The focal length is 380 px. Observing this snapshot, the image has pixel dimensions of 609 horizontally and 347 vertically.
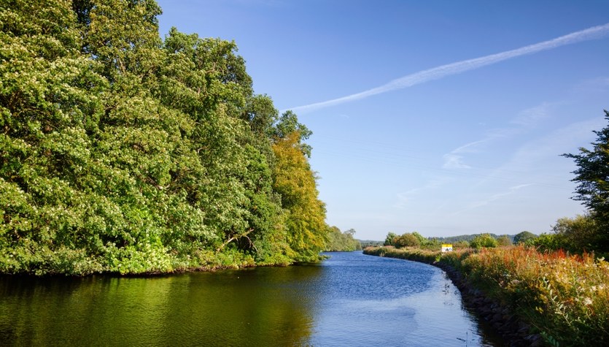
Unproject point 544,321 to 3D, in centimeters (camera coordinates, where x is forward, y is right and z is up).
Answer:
(1388, 874, -539)

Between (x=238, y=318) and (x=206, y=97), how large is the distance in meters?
21.4

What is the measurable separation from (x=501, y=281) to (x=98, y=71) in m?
32.1

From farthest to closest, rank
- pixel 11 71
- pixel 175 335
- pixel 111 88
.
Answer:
pixel 111 88, pixel 11 71, pixel 175 335

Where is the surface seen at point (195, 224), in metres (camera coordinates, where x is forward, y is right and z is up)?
(31.56, -9.06, -4.23)

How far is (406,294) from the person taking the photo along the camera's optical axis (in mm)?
29656

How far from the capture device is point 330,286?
32.8 metres

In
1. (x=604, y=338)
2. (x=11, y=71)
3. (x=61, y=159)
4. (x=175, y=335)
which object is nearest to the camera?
(x=604, y=338)

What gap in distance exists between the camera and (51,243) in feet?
89.5

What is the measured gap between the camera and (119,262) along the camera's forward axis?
30.9 metres

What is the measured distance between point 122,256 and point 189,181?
26.5 feet

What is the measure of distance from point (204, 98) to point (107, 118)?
8.60 meters

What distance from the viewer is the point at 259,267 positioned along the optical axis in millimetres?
50938

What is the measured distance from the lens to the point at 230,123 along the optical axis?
34.3 m

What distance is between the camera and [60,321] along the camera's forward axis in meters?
15.4

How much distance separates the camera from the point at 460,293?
30469 mm

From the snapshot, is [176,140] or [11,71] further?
[176,140]

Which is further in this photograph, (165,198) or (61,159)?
(165,198)

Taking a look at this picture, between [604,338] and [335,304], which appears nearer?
[604,338]

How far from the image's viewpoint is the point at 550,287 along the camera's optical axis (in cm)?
1373

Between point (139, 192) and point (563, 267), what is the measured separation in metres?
25.6

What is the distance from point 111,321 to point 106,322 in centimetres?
19

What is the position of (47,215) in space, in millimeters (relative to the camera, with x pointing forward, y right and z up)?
(21422, -14432, -2337)
